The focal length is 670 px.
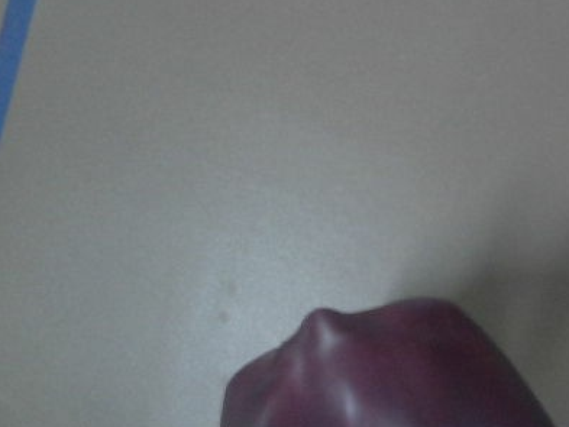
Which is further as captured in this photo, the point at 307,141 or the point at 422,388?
the point at 307,141

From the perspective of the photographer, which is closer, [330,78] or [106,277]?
[330,78]

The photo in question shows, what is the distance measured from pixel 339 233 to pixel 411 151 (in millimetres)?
29

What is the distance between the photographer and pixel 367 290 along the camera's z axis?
0.591 feet

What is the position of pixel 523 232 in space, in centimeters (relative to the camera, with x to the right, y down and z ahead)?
(6.0, 0.5, 16.5)

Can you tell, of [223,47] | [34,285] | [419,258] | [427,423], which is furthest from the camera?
[34,285]

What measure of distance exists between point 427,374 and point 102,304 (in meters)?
0.117

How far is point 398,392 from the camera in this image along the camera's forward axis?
0.126 meters

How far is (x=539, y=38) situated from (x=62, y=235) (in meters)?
0.150

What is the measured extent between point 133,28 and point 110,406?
0.373 feet

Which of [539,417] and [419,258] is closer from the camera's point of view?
[539,417]

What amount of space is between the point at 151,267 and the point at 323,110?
2.73 inches

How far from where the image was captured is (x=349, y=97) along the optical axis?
182 mm

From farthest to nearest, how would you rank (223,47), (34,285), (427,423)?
(34,285) > (223,47) > (427,423)

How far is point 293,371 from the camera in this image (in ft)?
0.441

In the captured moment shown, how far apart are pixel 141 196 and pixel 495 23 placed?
111 mm

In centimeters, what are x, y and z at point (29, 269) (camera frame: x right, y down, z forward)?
(-8.0, 1.8, 22.1)

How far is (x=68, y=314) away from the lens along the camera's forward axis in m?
0.215

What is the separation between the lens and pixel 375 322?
13.8 cm

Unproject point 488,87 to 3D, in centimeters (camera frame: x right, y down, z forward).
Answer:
(5.2, -3.2, 16.9)

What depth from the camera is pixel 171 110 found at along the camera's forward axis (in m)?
0.202

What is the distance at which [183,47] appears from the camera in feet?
0.659

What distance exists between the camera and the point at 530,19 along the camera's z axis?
0.165 m
